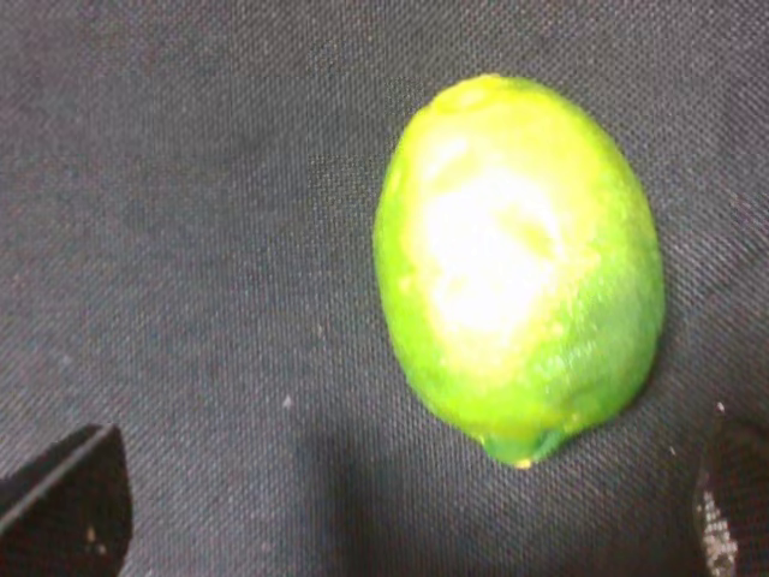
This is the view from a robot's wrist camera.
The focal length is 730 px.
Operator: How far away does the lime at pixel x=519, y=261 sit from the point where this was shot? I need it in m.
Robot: 0.141 meters.
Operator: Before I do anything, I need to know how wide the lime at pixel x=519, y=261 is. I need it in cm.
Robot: Something like 5.9 centimeters.
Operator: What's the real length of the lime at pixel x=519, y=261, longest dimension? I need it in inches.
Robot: My estimate is 3.4 inches.
